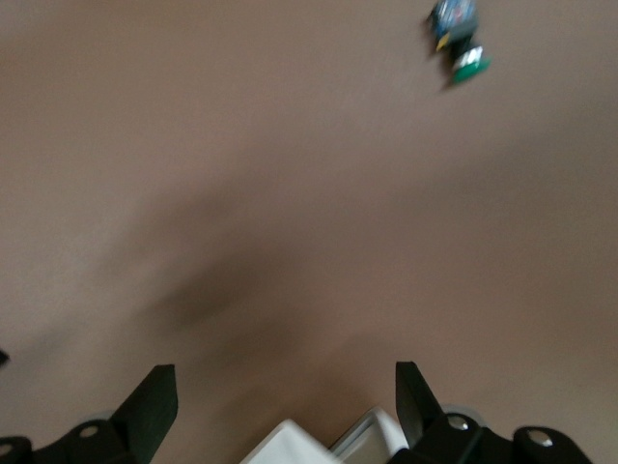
What is the distance between the surface at (234, 26) and the surface at (225, 90), measured point to point?
Answer: around 66 millimeters
I want to know how far the surface at (225, 90) is from the camera.
Answer: around 401 millimeters
Where along the depth axis is the surface at (234, 26), counting from the camera?
Answer: around 392 millimeters
Which is at less depth: the surface at (310, 38) or the surface at (546, 345)?
Answer: the surface at (310, 38)
If I drew a straight line from the surface at (546, 345) to the surface at (310, 38), how long would it be?
Answer: around 456 millimeters
At what distance from the camera does the surface at (487, 308) appear?
Answer: around 448 millimeters
Does the gap between the lens and the surface at (70, 126) exceed 500 millimeters? Reply YES or NO.
Answer: NO
What's the depth to the surface at (532, 52)?
Answer: around 404 millimeters
